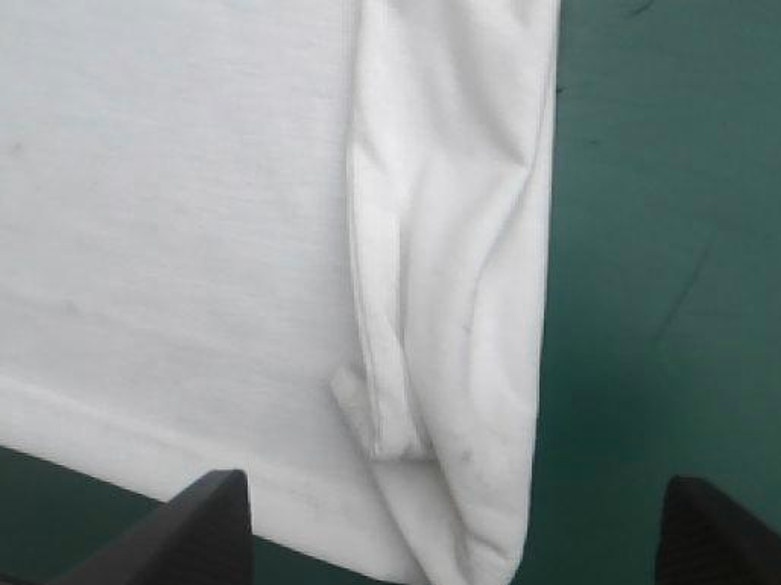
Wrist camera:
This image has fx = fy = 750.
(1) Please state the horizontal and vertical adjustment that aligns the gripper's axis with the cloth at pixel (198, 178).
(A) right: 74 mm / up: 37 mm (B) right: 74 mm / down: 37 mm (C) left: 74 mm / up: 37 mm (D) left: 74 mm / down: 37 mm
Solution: (C)
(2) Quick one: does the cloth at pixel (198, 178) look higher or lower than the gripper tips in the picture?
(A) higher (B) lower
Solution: (A)
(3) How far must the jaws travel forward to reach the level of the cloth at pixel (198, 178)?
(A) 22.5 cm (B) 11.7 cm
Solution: (B)
